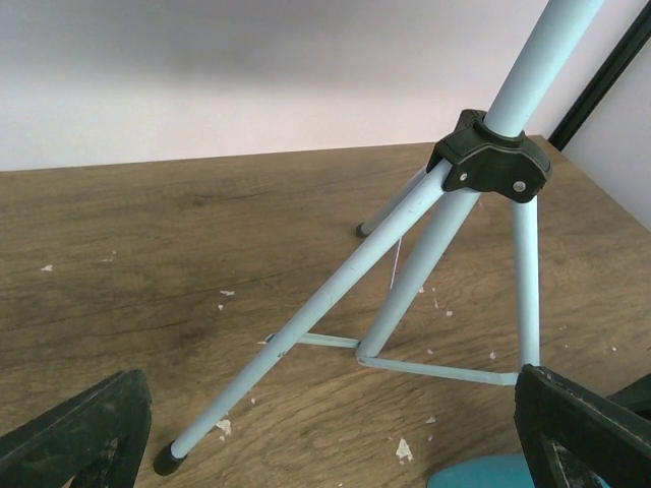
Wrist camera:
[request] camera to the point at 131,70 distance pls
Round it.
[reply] ~18 in
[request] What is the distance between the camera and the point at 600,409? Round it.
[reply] ~3 in
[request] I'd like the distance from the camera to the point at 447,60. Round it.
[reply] ~24 in
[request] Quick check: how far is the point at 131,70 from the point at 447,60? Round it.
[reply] ~18 in
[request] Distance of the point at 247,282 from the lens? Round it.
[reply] ~18 in
